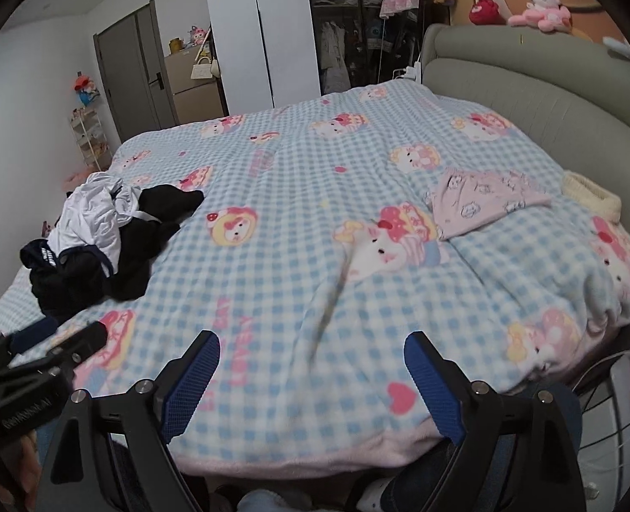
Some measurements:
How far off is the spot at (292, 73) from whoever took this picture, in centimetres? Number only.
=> 151.3
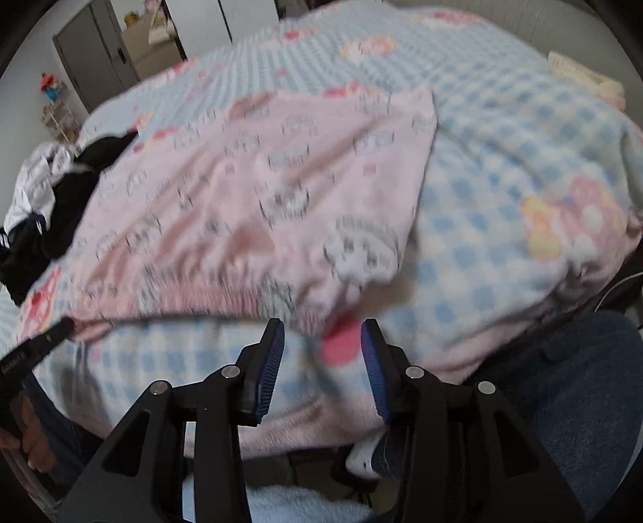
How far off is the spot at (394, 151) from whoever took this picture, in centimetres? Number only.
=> 18.8
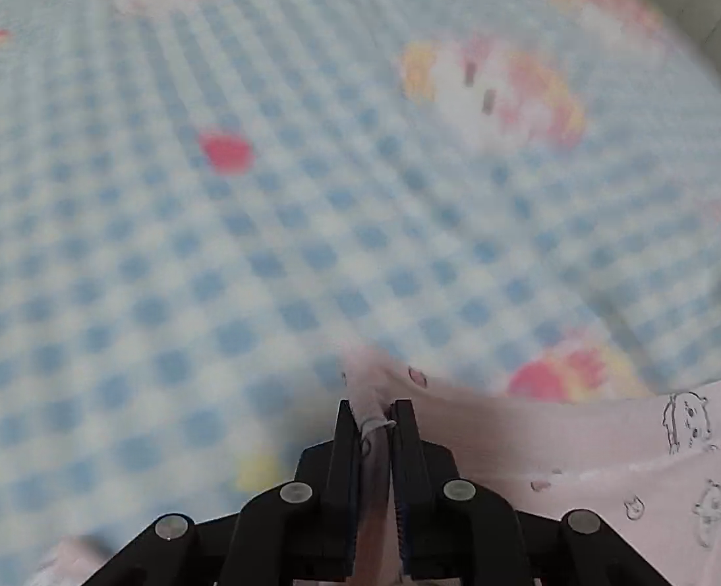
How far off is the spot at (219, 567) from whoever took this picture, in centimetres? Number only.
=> 5.9
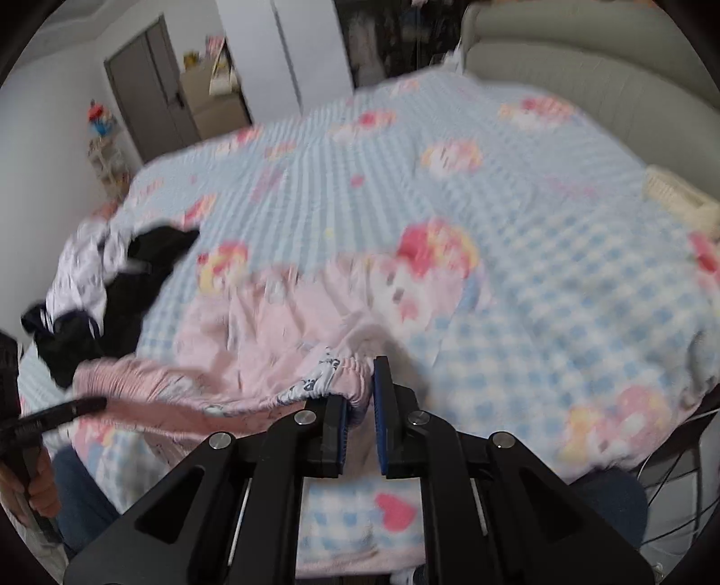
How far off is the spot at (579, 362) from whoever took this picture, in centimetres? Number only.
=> 17.8
